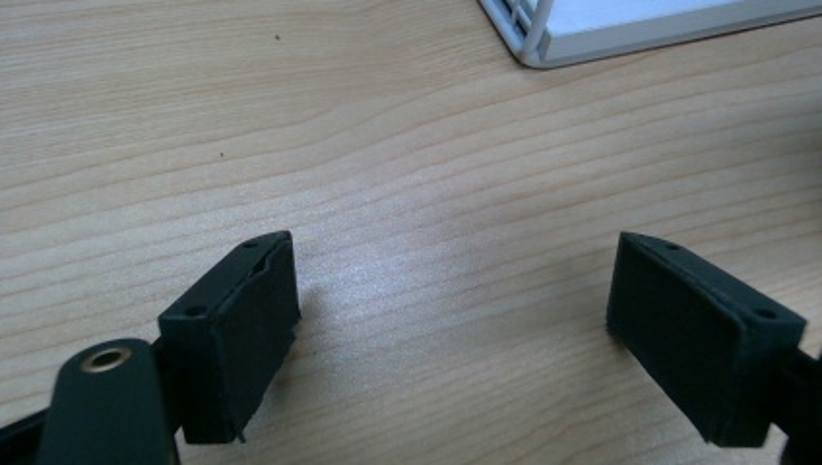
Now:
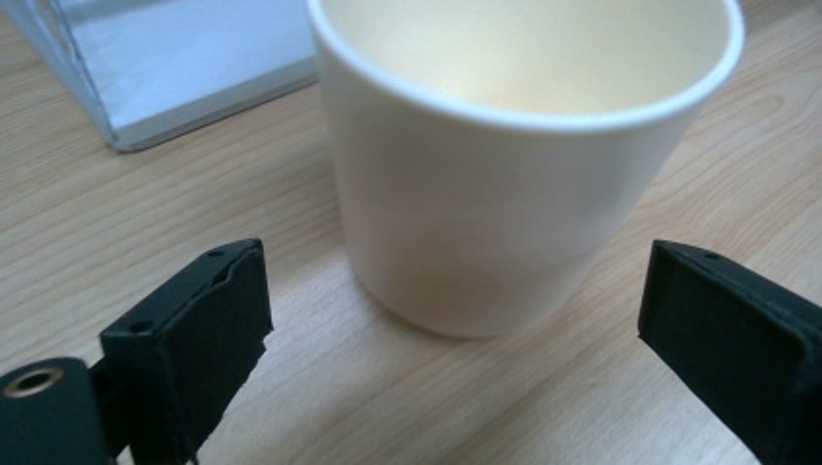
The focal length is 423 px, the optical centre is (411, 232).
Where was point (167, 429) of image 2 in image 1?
on the gripper
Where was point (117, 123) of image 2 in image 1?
[553, 29]
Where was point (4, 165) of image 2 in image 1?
[397, 55]
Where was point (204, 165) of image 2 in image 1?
[626, 104]
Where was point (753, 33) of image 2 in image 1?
out of view
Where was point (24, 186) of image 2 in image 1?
[421, 83]
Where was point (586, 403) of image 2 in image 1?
out of view
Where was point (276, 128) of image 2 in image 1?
[709, 78]
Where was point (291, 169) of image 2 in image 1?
[743, 135]
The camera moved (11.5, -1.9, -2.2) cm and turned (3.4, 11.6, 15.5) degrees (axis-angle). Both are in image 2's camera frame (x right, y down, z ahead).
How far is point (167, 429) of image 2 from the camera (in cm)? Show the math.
Same point in image 1: it moves with the camera, so can't triangulate
Depth by eye ≈ 6.1 cm
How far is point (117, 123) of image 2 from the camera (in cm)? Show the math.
Same point in image 1: (553, 29)
Lens distortion: small
With the camera's turn undone = (553, 29) rotated by (-3.4, -11.6, -15.5) degrees = (409, 47)
Shift in x = 409 − 117 = 292 px
Pixels from centre = 409 − 411 = -2 px
Depth = (focal length × move right − pixels from centre × move ahead) ÷ shift = (423 × 11.5 − (-2) × (-2.2)) ÷ 292 = (4864.5 − 4.4) ÷ 292 = 4860.1 ÷ 292 = 16.6 cm
